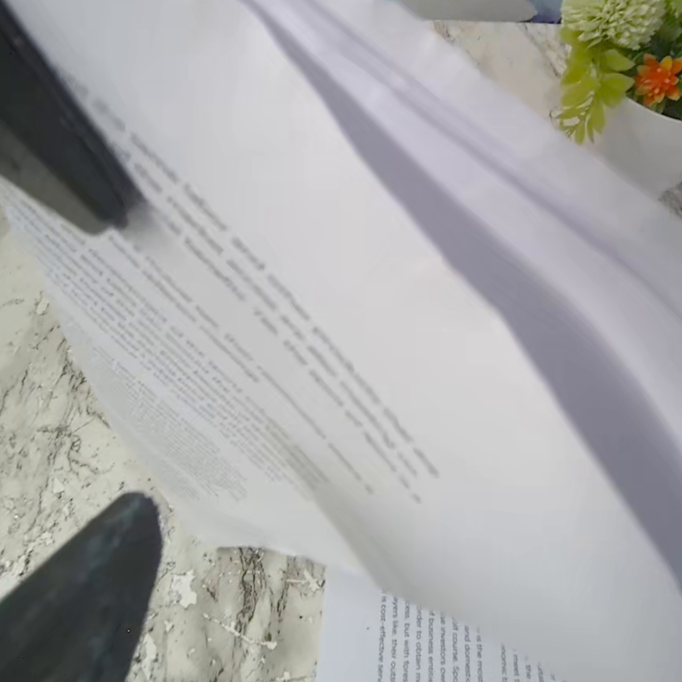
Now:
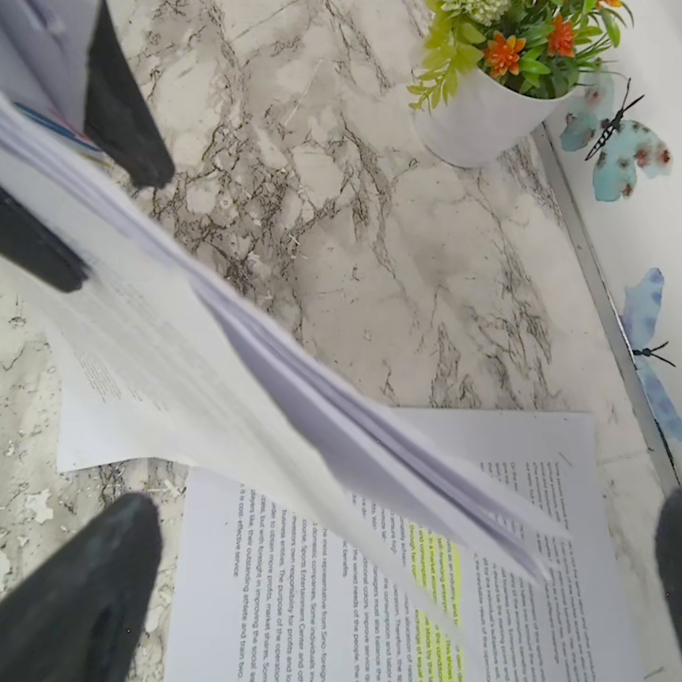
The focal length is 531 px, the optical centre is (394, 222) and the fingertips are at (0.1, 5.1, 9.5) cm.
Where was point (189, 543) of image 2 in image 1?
[328, 649]
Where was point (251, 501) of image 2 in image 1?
[394, 605]
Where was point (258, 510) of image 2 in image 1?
[402, 616]
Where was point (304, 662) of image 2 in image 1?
out of view
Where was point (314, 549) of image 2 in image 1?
[467, 673]
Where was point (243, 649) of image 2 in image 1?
out of view
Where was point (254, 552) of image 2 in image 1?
[398, 668]
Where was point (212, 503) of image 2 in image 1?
[352, 605]
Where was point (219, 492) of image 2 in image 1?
[360, 593]
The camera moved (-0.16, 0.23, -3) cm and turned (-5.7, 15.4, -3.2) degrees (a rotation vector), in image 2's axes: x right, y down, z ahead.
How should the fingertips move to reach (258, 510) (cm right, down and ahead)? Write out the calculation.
Match in image 1: (402, 616)
Lens distortion: small, but non-square pixels can throw off triangulation
Depth by eye: about 31.6 cm
Right of the camera: about -8.1 cm
Down from the camera: about 16.1 cm
Offset = (right, down, depth) - fingertips = (-8.1, 16.1, 31.6) - (0.1, 5.1, 9.5) = (-8.2, 11.0, 22.1) cm
Between the fingers? no
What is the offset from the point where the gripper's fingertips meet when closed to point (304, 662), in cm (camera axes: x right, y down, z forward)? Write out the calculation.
Match in image 1: out of view, so can't triangulate
Depth by eye: about 29.1 cm
Right of the camera: about -4.9 cm
Down from the camera: about 22.6 cm
Offset = (right, down, depth) - fingertips = (-4.9, 22.6, 29.1) - (0.1, 5.1, 9.5) = (-5.0, 17.5, 19.6) cm
Between the fingers? no
